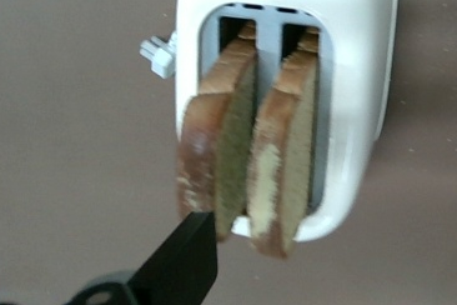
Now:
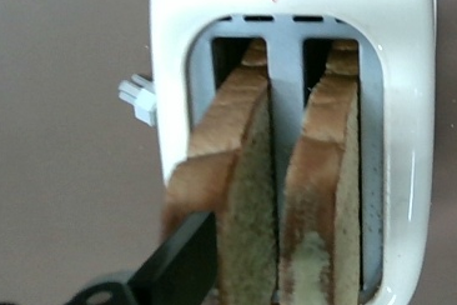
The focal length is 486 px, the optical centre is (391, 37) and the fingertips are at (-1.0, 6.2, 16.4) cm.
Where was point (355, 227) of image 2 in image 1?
[306, 156]
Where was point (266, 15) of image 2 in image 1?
[258, 5]
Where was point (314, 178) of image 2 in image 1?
[277, 113]
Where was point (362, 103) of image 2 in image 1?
[320, 72]
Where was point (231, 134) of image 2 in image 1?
[227, 82]
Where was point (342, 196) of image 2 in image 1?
[295, 129]
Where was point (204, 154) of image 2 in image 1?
[208, 93]
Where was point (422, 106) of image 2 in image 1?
[362, 79]
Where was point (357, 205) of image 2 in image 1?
[310, 142]
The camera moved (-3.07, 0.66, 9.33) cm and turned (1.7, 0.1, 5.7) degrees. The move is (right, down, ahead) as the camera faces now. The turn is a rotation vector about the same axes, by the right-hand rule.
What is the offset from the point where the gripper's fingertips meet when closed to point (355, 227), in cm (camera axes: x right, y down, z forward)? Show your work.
Match in image 1: (306, 156)
Lens distortion: small
With the camera's turn undone = (306, 156) rotated by (-1.7, -0.1, -5.7) degrees = (318, 179)
Disparity in y = 179 - 227 = -48 px
Pixels from centre = 179 - 37 = 142 px
Depth = (focal length * move down - pixels from centre * move ahead) / disparity = (486 * 0.66 - 142 * 9.33) / (-48) = (320.76 - 1324.86) / (-48) = -1004.1 / (-48) = 20.9 cm
Right of the camera = (x - centre x) * depth / focal length = (355 - 391) * 20.9 / 486 = -1.5 cm
Down from the camera = (y - centre y) * depth / focal length = (227 - 37) * 20.9 / 486 = 8.2 cm
Offset = (right, down, depth) - fingertips = (-1.5, 8.2, 20.9) - (-1.0, 6.2, 16.4) = (-0.5, 2.0, 4.5) cm
Between the fingers? no
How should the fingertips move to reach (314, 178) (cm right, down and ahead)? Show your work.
Match in image 1: (277, 113)
Lens distortion: small
With the camera's turn undone = (277, 113) rotated by (-1.7, -0.1, -5.7) degrees = (284, 139)
Disparity in y = 139 - 178 = -39 px
Pixels from centre = 139 - 37 = 102 px
Depth = (focal length * move down - pixels from centre * move ahead) / disparity = (486 * 0.66 - 102 * 9.33) / (-39) = (320.76 - 951.66) / (-39) = -630.9 / (-39) = 16.2 cm
Right of the camera = (x - centre x) * depth / focal length = (314 - 391) * 16.2 / 486 = -2.6 cm
Down from the camera = (y - centre y) * depth / focal length = (178 - 37) * 16.2 / 486 = 4.7 cm
Offset = (right, down, depth) - fingertips = (-2.6, 4.7, 16.2) - (-1.0, 6.2, 16.4) = (-1.6, -1.5, -0.2) cm
Between the fingers? maybe
